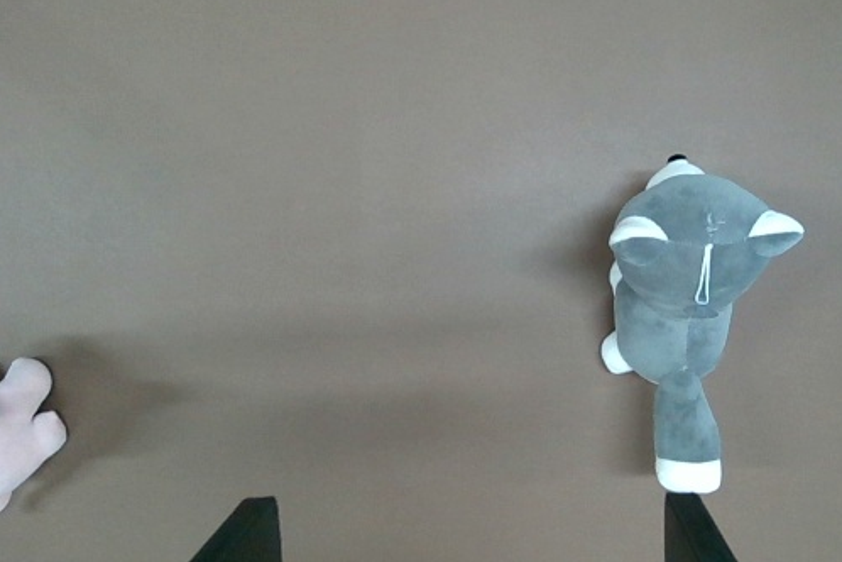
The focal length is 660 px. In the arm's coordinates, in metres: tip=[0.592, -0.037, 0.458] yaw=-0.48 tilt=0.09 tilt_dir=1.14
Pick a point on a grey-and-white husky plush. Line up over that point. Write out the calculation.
Grey-and-white husky plush: at (694, 237)
Where the gripper would land: (503, 318)
Offset right in the image ≈ 0.140 m
Offset up in the image ≈ 0.072 m
Image right, in the arm's axes = (cos(yaw), sin(yaw)) = (cos(-0.48), sin(-0.48)) = (0.887, -0.462)
Image up, in the arm's axes = (-sin(yaw), cos(yaw)) = (0.462, 0.887)
Move = offset right × image right + offset up × image up = 0.140 × (0.887, -0.462) + 0.072 × (0.462, 0.887) = (0.157, -0.001) m
Target = tip + move = (0.592, -0.037) + (0.157, -0.001) = (0.749, -0.038) m
Length of the move = √(0.157² + (-0.001)²) = 0.157 m
Lined up to begin with (within 0.02 m)? 0.157 ≥ 0.02, so no
